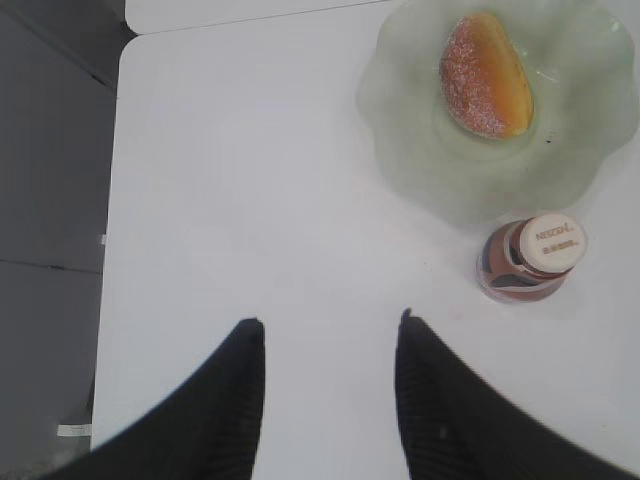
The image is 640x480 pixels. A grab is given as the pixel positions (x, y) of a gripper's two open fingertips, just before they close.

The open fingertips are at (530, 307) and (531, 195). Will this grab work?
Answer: Yes

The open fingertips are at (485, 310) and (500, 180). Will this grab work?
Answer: No

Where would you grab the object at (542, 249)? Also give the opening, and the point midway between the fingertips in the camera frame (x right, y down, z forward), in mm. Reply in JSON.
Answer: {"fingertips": [[500, 217], [563, 299]], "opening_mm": 59, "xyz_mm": [125, 20, 294]}

